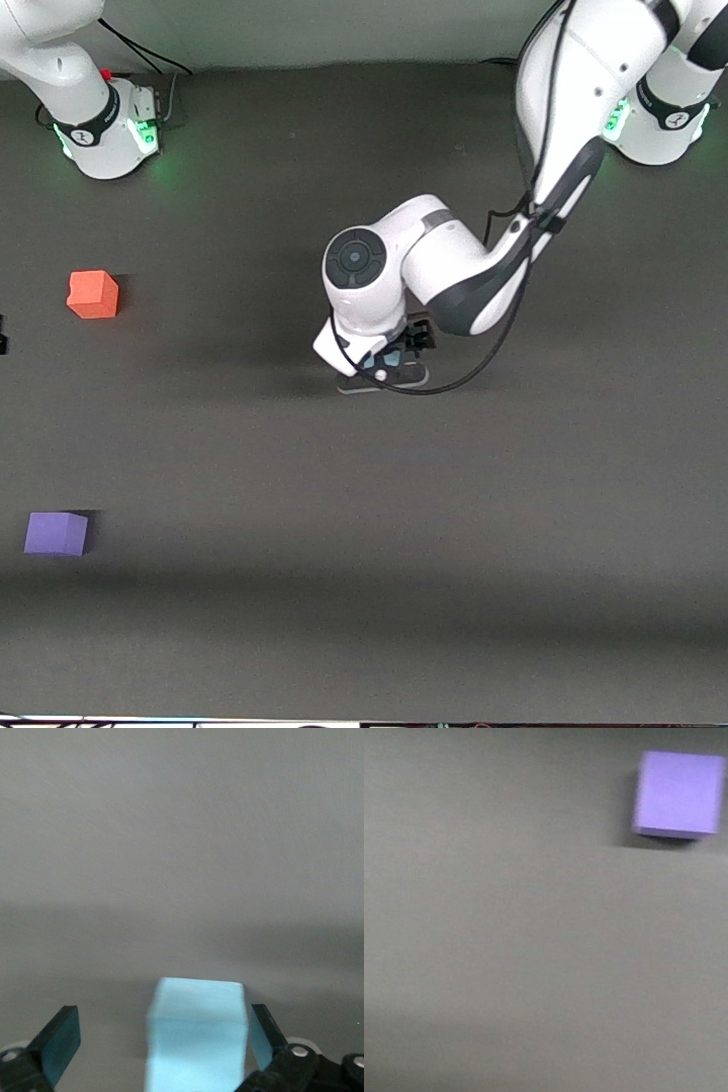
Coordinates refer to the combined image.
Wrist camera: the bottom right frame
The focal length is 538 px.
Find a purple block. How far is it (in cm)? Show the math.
Location: (677, 793)
Edges: (634, 792), (721, 802)
Apparent size = sqrt((721 - 634)^2 + (802 - 792)^2) = 88 px
Actual size: about 7.2 cm
Depth = focal length * actual size / apparent size = 538 * 7.2 / 88 = 44.0 cm
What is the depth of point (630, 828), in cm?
49.6
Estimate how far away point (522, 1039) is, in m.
0.537
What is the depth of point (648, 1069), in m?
0.532
